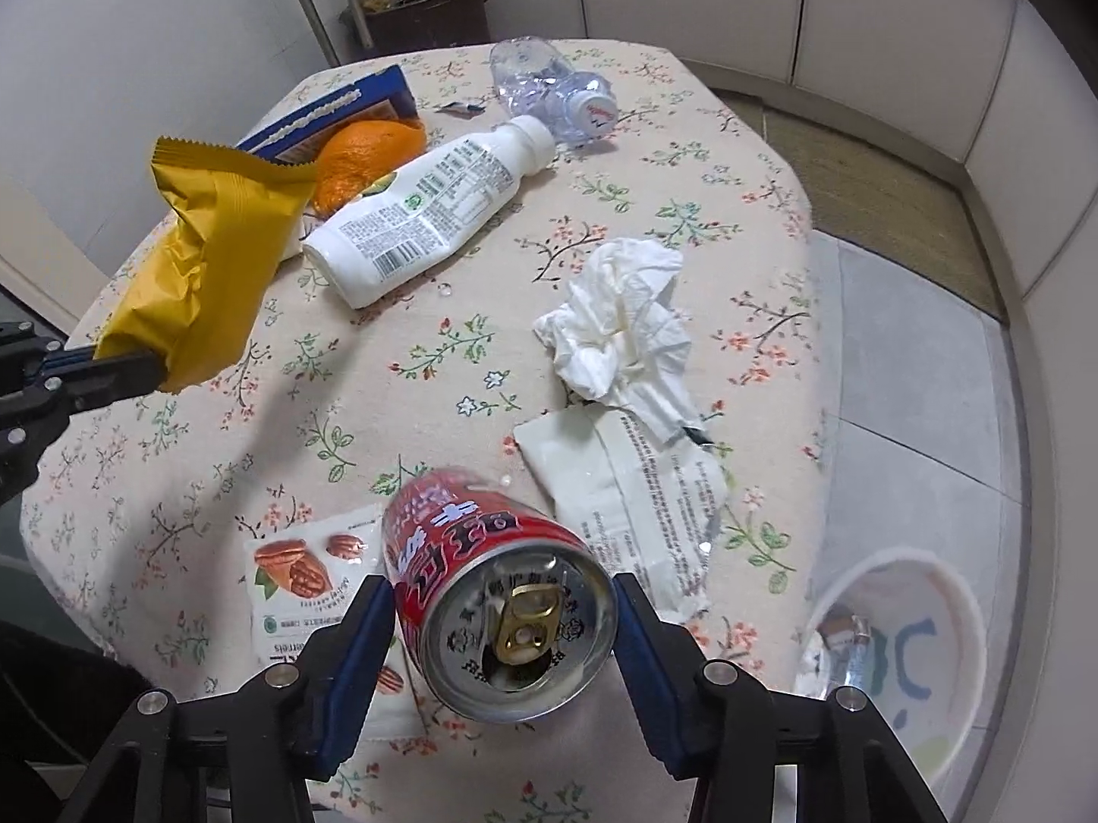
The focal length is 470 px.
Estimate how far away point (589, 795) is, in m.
0.143
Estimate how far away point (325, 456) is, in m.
0.215
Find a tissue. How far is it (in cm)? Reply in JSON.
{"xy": [618, 340], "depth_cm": 16.6}
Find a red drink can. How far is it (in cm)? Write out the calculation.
Pixel: (504, 604)
Opposite edges: (407, 645), (573, 535)
Span in pixels = √((573 - 407)² + (645 - 535)²) = 199 px
True span ≈ 4.4 cm
Depth = focal length × true span / span in pixels = 470 × 4.4 / 199 = 10.4 cm
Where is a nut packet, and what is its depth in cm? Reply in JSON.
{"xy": [306, 573], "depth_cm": 17.4}
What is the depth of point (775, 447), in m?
0.173
